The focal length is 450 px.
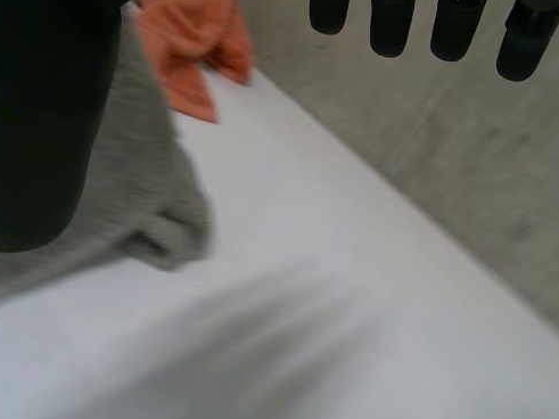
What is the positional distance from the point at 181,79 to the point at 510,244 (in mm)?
479

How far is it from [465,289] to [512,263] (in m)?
0.135

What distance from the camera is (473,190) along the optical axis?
0.619 metres

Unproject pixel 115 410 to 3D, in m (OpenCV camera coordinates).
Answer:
(-0.074, 0.091, 0.206)

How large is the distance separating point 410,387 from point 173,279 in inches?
7.31

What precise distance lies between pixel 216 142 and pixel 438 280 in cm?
28.7

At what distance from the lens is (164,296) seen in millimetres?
273

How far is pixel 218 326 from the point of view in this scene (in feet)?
0.905

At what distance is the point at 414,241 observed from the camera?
21.58 inches

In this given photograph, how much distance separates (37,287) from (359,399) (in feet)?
0.657

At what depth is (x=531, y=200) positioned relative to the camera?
1.887 feet

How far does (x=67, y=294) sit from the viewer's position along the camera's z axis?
0.242 metres

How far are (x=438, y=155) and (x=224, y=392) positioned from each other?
0.510 meters

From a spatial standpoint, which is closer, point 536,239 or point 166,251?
point 166,251

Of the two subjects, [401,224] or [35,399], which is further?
[401,224]

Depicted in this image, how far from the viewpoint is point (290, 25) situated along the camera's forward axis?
0.766m

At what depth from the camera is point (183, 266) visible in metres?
0.303

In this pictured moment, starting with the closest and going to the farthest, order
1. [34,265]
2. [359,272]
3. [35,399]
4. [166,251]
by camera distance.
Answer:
[35,399], [34,265], [166,251], [359,272]

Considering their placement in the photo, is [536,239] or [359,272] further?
[536,239]

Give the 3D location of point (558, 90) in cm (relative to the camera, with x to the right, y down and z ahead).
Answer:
(35.1, -15.0, 54.1)

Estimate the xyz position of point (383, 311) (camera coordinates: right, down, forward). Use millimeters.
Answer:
(89, 88, 381)

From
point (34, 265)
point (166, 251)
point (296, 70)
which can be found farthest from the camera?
point (296, 70)

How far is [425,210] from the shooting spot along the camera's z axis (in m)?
0.662
